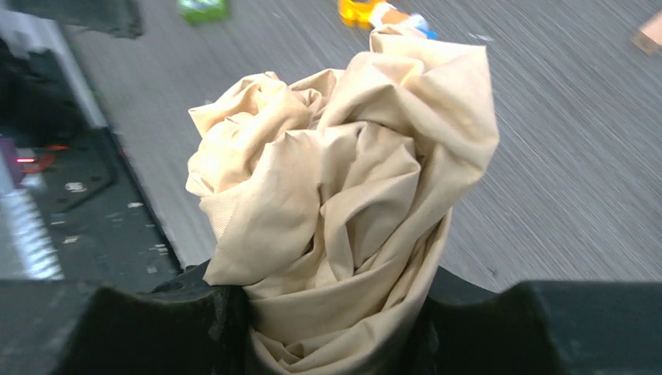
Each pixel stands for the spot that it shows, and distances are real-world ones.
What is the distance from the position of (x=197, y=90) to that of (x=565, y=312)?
0.388m

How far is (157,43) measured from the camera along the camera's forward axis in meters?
0.382

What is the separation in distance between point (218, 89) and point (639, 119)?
0.410 meters

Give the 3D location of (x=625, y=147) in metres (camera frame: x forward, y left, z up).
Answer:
(0.303, -0.266, 0.038)

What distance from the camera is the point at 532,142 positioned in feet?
1.025

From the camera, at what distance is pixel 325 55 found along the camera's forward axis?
14.02 inches

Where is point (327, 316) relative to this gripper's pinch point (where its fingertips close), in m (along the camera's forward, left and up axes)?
(-0.077, -0.002, -0.011)

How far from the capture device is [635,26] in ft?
1.079

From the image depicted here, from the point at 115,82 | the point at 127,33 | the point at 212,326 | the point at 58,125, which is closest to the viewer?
the point at 212,326

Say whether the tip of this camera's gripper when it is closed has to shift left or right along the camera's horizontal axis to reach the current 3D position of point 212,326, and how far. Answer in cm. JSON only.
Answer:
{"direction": "left", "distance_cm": 2.1}

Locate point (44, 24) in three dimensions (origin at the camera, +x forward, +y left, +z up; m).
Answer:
(0.401, 0.346, 0.196)

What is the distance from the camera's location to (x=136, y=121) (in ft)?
1.185

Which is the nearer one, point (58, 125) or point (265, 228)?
point (265, 228)

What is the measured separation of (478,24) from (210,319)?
1.260 ft

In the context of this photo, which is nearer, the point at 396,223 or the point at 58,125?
the point at 396,223

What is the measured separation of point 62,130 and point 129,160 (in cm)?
7.5

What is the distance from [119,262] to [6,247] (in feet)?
0.413

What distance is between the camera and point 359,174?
0.066m

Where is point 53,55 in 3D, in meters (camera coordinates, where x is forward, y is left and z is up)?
(0.385, 0.322, 0.153)

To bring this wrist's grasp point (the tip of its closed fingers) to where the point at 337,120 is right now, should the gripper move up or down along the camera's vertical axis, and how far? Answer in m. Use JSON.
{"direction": "up", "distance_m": 0.030}

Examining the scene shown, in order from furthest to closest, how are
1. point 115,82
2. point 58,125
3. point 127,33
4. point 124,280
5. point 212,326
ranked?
point 115,82 > point 58,125 > point 124,280 > point 127,33 > point 212,326

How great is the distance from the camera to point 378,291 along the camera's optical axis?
0.070 m

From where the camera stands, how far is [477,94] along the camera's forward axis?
0.063 metres

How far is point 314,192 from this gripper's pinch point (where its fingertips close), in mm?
81

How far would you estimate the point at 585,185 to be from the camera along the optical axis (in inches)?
11.77

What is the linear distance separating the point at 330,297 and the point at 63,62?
47.0cm

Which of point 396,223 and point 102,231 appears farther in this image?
point 102,231
